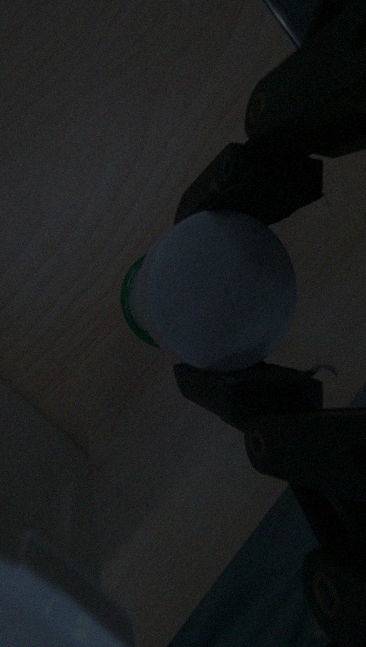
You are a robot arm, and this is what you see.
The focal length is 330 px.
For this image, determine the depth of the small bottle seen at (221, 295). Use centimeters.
7.4

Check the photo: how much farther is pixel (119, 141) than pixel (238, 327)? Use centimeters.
12.4

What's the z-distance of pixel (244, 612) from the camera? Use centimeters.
32.3

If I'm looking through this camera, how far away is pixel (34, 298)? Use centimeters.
19.0

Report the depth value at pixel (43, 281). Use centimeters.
19.1

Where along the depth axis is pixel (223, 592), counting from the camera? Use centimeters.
32.5

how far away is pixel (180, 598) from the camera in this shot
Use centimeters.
22.7

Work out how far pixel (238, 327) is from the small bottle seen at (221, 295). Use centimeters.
0.8

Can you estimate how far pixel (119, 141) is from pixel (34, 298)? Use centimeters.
10.7

